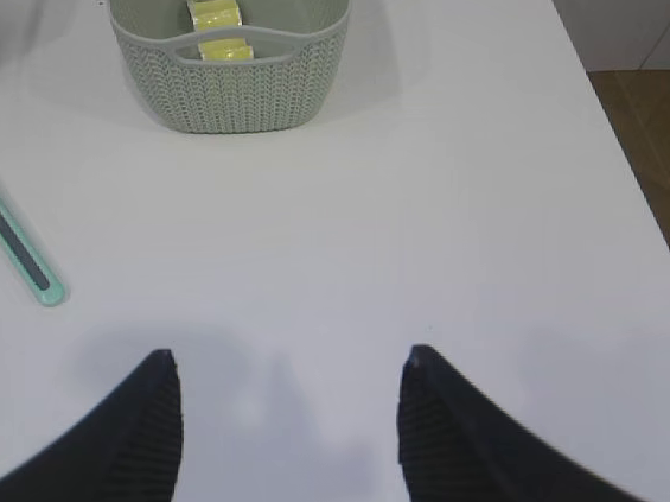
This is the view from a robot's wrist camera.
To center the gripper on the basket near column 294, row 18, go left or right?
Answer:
right
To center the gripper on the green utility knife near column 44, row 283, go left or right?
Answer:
left
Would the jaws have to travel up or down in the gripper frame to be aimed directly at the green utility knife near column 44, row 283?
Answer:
down
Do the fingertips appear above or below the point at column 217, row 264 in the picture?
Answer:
below
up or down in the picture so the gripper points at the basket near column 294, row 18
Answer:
up
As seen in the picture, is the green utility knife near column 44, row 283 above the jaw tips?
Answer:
yes
